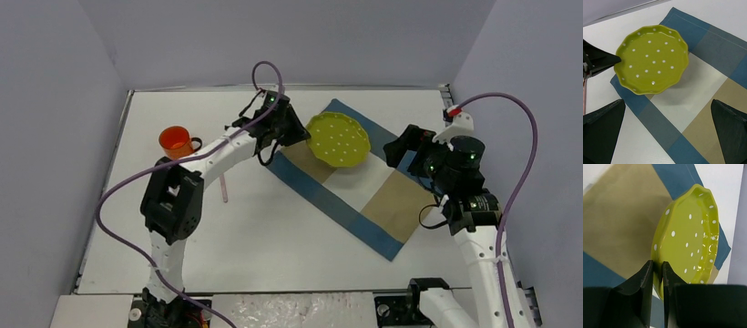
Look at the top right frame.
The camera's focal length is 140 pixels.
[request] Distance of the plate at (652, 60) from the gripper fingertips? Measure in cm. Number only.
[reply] 24.3
